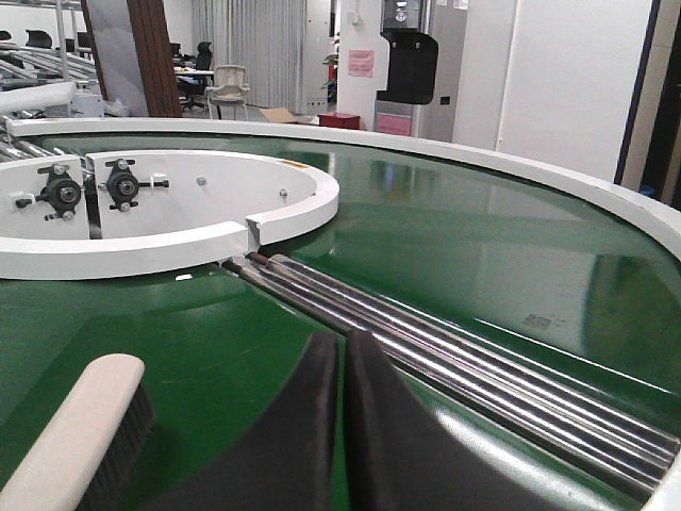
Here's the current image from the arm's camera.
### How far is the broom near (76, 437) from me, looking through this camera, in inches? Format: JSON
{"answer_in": 10.9}

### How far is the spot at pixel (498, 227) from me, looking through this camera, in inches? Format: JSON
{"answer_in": 33.4}

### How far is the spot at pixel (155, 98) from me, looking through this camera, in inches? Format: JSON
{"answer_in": 77.6}

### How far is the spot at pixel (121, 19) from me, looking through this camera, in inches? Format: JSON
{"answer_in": 75.3}

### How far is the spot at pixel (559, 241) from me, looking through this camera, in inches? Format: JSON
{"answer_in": 31.3}

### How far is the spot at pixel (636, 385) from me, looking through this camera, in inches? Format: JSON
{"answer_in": 17.7}

